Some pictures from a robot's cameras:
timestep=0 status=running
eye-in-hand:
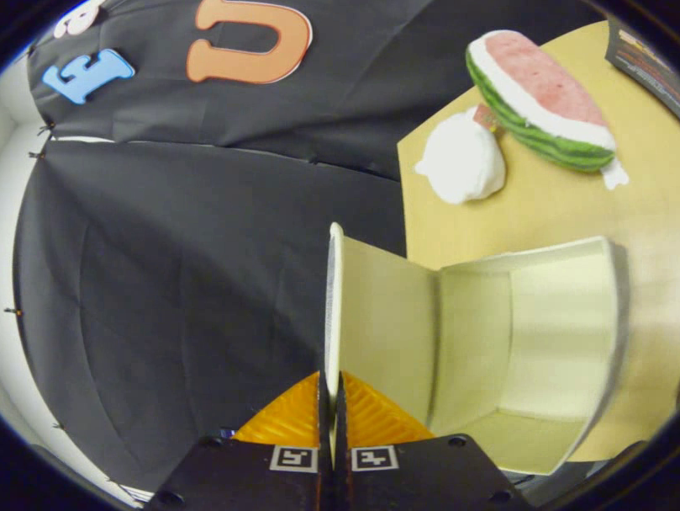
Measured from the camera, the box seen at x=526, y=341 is 30.7 centimeters away.
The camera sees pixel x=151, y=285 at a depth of 75.3 centimeters.
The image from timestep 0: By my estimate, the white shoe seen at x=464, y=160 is 35.9 centimeters from the camera.
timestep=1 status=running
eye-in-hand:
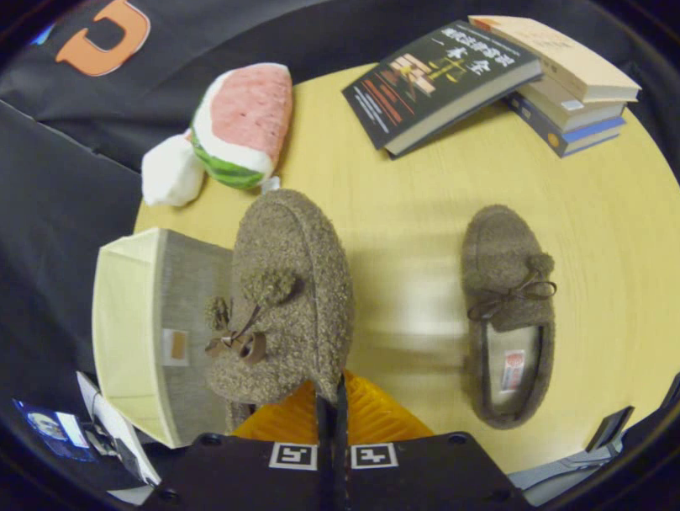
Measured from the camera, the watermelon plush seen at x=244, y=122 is 32.3 centimeters away.
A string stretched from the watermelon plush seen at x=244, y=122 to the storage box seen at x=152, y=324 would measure 31.7 centimeters.
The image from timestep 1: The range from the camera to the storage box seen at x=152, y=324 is 19.2 centimeters.
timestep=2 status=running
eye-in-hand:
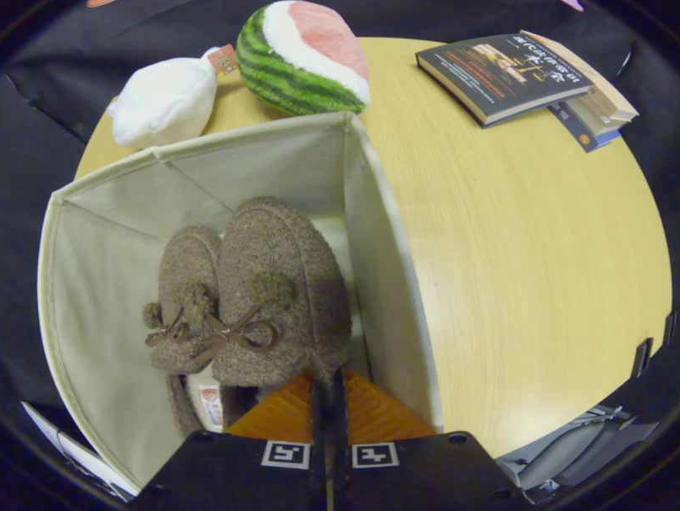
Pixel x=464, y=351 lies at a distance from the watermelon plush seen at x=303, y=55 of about 37.0 centimeters.
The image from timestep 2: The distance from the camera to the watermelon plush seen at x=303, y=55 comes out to 18.5 centimeters.
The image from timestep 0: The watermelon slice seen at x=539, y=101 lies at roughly 19.6 centimeters from the camera.
